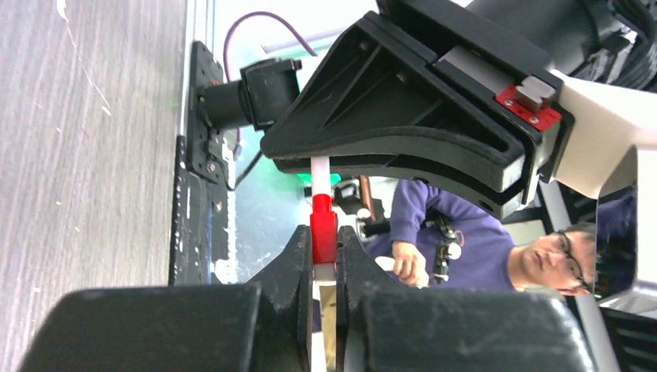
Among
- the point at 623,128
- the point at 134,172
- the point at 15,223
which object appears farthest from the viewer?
the point at 134,172

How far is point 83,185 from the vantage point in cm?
26.5

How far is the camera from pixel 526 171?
0.12m

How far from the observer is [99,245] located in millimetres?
271

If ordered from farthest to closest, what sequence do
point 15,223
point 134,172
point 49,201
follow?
point 134,172 → point 49,201 → point 15,223

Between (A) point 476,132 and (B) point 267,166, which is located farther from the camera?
(B) point 267,166

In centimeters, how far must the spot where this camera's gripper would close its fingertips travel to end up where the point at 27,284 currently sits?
20.8

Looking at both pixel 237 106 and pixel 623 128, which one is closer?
pixel 623 128

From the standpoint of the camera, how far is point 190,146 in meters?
0.41

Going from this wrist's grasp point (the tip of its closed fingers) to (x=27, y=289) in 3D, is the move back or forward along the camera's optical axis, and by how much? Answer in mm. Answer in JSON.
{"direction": "forward", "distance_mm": 64}

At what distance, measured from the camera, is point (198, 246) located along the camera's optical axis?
404mm

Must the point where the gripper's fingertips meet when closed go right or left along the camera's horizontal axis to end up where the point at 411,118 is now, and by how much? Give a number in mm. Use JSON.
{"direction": "right", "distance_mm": 37}

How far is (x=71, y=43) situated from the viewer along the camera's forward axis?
27.6cm

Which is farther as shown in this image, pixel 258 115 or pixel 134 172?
pixel 258 115

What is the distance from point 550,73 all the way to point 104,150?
0.33m

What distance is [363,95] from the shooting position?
0.512 ft

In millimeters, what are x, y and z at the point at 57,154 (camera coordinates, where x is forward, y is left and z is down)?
(248, 203, -25)

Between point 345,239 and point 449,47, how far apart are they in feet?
0.28

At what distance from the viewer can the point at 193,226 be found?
39.9cm

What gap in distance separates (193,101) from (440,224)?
2.592ft

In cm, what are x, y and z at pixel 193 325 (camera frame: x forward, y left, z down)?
(3.2, 1.3, 1.3)

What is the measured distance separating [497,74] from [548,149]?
3.1 centimetres

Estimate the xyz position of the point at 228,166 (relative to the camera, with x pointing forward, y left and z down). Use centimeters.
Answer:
(50.5, 15.0, -3.3)

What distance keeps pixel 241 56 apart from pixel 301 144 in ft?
1.78

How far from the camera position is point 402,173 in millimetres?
162

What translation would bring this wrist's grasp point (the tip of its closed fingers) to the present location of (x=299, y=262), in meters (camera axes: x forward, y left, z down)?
(-0.054, 0.006, 0.003)

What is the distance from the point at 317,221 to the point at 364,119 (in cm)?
5.0
